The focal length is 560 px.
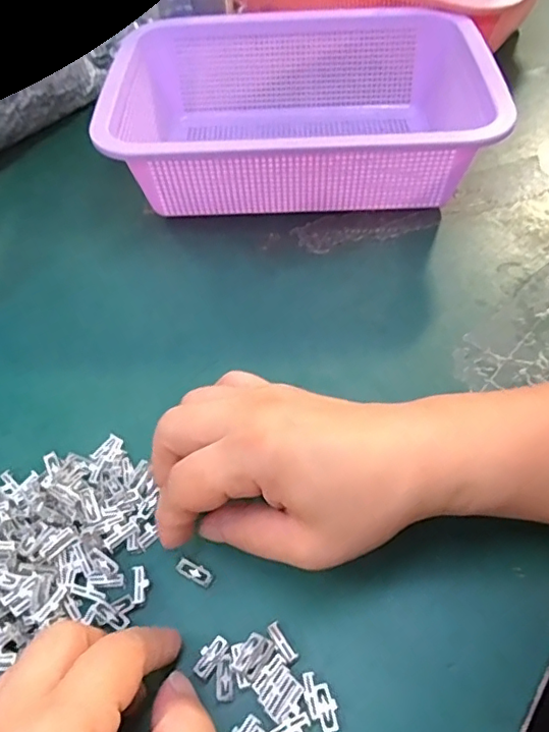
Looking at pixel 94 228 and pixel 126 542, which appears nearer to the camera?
pixel 126 542

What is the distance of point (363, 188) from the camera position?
1.257 feet

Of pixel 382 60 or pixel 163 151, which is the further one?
pixel 382 60

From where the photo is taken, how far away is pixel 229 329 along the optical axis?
34.5cm

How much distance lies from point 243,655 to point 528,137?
1.439 feet

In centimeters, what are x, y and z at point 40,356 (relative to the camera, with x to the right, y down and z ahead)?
(-14.0, -0.5, 33.8)

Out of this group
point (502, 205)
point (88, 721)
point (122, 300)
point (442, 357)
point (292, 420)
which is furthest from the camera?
point (502, 205)

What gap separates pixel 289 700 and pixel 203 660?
0.124 feet

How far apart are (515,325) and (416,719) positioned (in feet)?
0.72

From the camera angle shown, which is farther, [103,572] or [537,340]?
[537,340]

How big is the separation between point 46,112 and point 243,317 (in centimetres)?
27.7

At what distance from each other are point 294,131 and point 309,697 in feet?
1.41

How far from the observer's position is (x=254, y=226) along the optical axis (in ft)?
1.33

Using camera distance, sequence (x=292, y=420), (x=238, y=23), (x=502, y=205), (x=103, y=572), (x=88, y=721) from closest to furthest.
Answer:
1. (x=88, y=721)
2. (x=292, y=420)
3. (x=103, y=572)
4. (x=502, y=205)
5. (x=238, y=23)

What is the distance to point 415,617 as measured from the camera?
0.789 ft

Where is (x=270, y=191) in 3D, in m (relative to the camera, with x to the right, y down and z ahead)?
(-0.003, -0.120, 0.390)

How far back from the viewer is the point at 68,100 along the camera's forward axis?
486 millimetres

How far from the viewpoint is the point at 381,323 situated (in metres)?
0.34

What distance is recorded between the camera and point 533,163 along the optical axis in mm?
436

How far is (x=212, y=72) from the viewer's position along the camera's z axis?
47.2 cm

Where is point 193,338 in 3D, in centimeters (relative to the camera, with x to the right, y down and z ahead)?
(-4.9, -1.6, 34.0)

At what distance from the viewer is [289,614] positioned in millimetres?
242

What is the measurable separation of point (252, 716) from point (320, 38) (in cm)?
46.3
